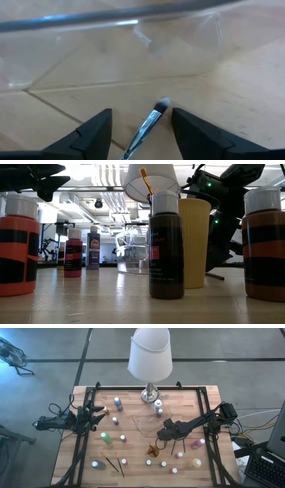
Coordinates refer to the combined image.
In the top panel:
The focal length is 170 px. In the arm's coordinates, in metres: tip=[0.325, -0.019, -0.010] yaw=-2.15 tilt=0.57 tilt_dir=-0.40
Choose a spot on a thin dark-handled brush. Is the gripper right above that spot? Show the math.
Thin dark-handled brush: at (144, 131)
Going straight down, the gripper lands at: (146, 116)
Offset right in the picture: about -0.001 m
Offset up in the picture: about -0.011 m
Picture right, in the arm's axes = (cos(yaw), sin(yaw)) = (cos(-2.15), sin(-2.15)) = (-0.547, -0.837)
Picture up, in the arm's axes = (-sin(yaw), cos(yaw)) = (0.837, -0.547)
Move = offset right * picture right + offset up * picture up = -0.001 * (-0.547, -0.837) + (-0.011) * (0.837, -0.547) = (-0.009, 0.007) m
New position = tip + move = (0.325, -0.019) + (-0.009, 0.007) = (0.316, -0.012) m
Distance to move = sqrt((-0.009)^2 + 0.007^2) = 0.011 m
Lined up (within 0.02 m)? 0.011 < 0.02, so yes
